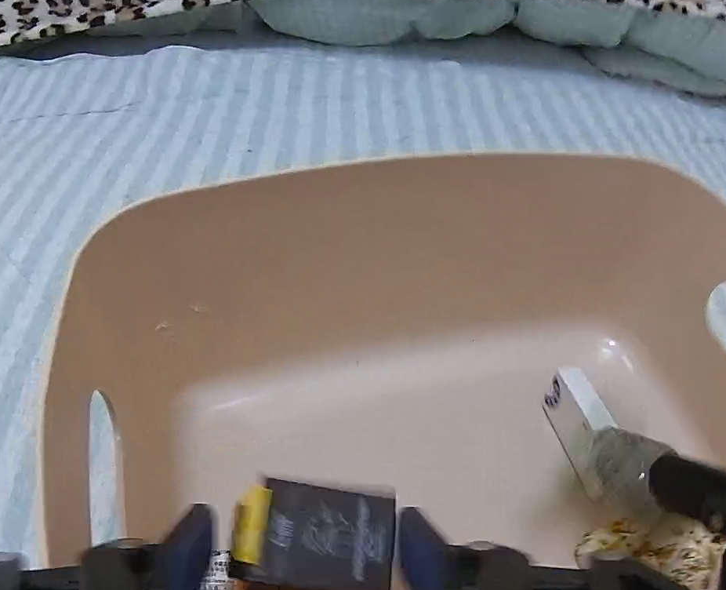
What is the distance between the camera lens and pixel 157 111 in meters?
0.475

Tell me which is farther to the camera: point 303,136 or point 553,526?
point 303,136

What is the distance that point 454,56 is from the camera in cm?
62.1

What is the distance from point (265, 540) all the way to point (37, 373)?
0.647 feet

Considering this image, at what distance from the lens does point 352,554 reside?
0.139 meters

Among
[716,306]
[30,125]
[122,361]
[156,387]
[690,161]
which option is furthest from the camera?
[690,161]

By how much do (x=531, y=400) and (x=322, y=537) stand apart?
0.616ft

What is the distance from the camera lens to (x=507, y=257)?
287 mm

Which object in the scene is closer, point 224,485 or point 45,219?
point 224,485

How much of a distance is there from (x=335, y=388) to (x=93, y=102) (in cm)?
38.3

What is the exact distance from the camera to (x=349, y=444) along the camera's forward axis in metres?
0.272

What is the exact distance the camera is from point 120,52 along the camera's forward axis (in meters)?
0.548

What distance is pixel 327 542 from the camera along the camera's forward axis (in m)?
0.140

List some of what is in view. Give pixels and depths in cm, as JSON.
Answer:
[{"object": "black box", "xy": [330, 544], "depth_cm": 14.0}, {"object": "beige basket", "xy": [463, 242], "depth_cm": 27.4}]

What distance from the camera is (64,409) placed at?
15.3 cm

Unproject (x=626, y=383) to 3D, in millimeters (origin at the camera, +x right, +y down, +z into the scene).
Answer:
(154, 47, 314)

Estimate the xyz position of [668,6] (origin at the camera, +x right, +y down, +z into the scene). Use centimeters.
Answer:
(34.4, -33.2, 53.5)

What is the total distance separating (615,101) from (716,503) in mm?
547
